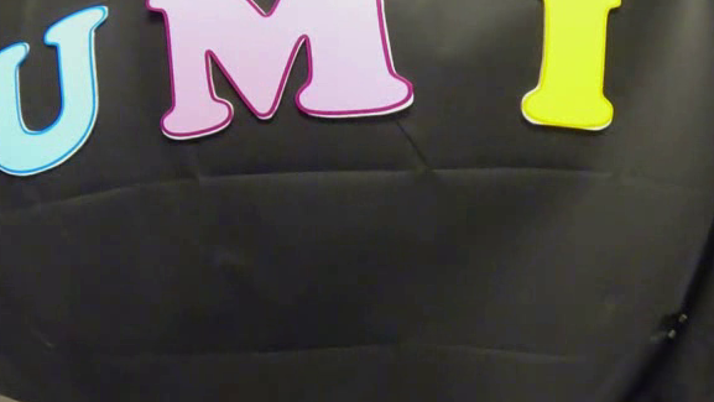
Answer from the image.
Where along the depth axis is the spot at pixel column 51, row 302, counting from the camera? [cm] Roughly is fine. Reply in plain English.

The scene depth at the spot at pixel column 51, row 302 is 63 centimetres.

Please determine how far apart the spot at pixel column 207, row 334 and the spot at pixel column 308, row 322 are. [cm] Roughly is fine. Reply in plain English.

The distance of the spot at pixel column 207, row 334 from the spot at pixel column 308, row 322 is about 19 centimetres.

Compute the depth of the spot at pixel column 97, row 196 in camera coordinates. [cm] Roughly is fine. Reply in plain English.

The spot at pixel column 97, row 196 appears at a camera distance of 57 centimetres.

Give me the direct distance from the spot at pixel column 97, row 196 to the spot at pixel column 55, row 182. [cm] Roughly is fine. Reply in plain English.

The spot at pixel column 97, row 196 and the spot at pixel column 55, row 182 sit about 10 centimetres from each other.

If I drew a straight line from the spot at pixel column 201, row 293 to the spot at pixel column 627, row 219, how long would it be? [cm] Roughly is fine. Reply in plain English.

From the spot at pixel column 201, row 293 to the spot at pixel column 627, row 219 it is 74 centimetres.

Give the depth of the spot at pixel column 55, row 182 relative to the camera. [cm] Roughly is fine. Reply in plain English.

The z-distance from the camera to the spot at pixel column 55, row 182 is 56 centimetres.

